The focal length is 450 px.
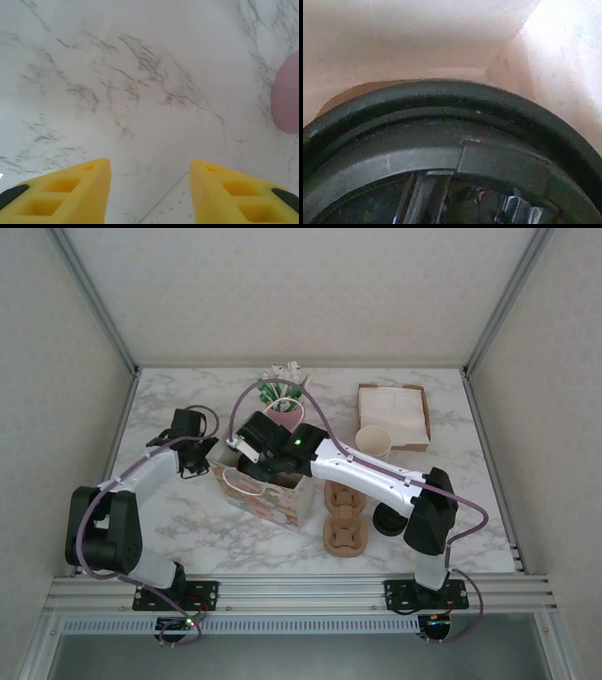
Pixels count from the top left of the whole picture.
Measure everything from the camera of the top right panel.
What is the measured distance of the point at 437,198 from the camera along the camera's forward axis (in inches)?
2.97

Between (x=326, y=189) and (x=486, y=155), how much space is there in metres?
0.03

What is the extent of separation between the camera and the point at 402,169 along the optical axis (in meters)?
0.07

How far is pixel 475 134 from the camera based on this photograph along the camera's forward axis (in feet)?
0.26

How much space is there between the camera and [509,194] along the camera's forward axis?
77mm

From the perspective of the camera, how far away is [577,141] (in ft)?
0.30

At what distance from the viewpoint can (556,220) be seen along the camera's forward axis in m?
0.08

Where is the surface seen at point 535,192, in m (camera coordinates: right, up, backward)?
(0.014, -0.013, -0.075)

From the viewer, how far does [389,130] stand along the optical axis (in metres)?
0.09

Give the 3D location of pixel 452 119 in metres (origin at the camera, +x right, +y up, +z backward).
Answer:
(0.000, -0.002, -0.090)

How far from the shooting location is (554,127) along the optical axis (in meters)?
0.09

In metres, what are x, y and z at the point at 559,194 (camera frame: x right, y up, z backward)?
(0.018, -0.014, -0.076)

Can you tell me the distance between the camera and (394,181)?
0.248 feet

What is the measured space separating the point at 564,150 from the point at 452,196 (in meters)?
0.03
